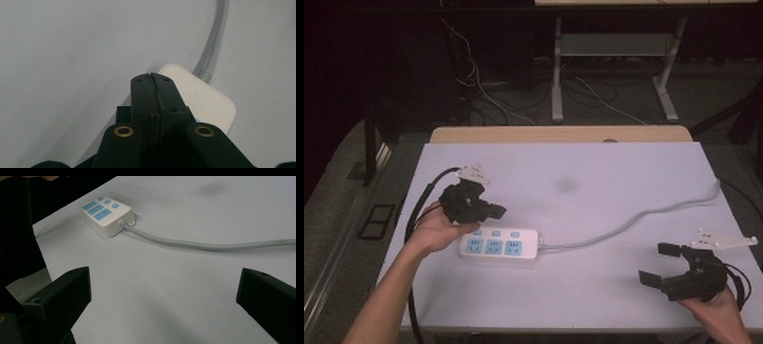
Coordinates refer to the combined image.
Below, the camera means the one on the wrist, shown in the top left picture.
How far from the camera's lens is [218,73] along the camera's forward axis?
0.242 metres

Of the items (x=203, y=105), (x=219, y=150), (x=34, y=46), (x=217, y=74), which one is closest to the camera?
(x=219, y=150)

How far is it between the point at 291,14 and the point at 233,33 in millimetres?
85

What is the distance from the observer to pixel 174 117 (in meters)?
0.080

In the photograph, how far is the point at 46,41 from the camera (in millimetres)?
219

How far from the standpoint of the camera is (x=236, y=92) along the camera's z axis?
9.34 inches

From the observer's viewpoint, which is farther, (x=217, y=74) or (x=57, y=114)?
(x=217, y=74)

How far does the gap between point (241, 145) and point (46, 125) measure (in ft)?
0.559

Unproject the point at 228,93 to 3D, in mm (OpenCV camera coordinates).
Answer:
(77, 9, 235)

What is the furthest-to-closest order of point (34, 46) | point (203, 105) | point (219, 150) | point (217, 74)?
point (217, 74) > point (34, 46) > point (203, 105) > point (219, 150)

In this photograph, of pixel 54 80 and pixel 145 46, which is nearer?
pixel 54 80

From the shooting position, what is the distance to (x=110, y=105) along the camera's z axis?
20.8 centimetres

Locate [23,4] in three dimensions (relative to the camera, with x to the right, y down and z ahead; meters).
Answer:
(-0.128, -0.081, 0.229)

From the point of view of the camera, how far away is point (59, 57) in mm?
215

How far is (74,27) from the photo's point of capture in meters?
0.230

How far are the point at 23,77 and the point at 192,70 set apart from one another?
0.159 meters

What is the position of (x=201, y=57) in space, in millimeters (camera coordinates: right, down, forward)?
(54, -27, 245)

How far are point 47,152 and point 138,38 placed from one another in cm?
13.6

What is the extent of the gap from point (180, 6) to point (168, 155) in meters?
0.219

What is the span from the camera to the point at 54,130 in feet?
0.624

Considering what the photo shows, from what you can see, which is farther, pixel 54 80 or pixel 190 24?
pixel 190 24

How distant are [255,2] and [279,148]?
16.9 cm

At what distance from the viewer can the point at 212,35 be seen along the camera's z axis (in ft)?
0.849
